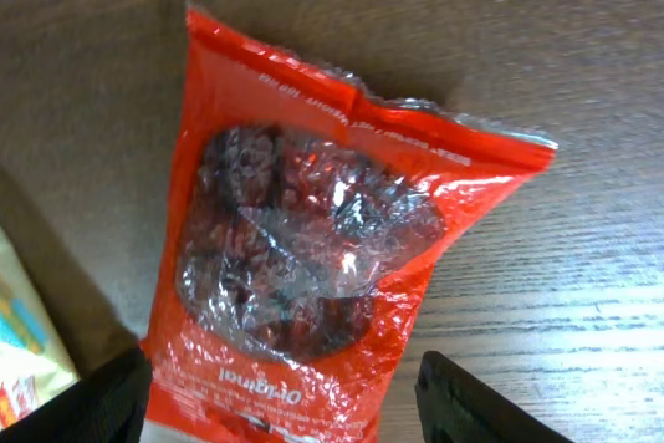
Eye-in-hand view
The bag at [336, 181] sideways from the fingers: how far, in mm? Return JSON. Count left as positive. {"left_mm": -16}
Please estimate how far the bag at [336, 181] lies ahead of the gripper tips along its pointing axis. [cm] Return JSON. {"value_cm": 3.9}
